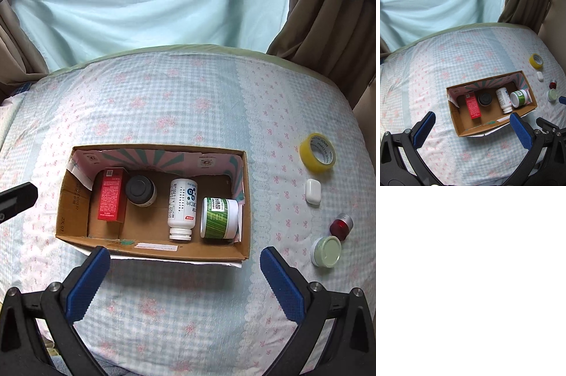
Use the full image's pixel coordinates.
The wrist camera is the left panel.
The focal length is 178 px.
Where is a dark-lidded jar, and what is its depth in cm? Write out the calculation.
Position in the image: (140, 191)
Edges: (126, 183), (155, 199)
Size in pixels = √((155 - 126)² + (199 - 183)²) = 33 px
Actual size ≈ 6.2 cm
Distance = focal length · actual size / size in pixels = 178 · 6.2 / 33 = 33.4 cm
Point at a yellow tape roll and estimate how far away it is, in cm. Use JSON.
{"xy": [317, 152], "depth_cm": 35.6}
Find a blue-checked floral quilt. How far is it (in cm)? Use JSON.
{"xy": [169, 95], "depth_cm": 41.5}
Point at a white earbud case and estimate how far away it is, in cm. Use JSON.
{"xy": [314, 191], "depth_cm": 31.9}
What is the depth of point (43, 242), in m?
0.337
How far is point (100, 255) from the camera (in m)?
0.100
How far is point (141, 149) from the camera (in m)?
0.282
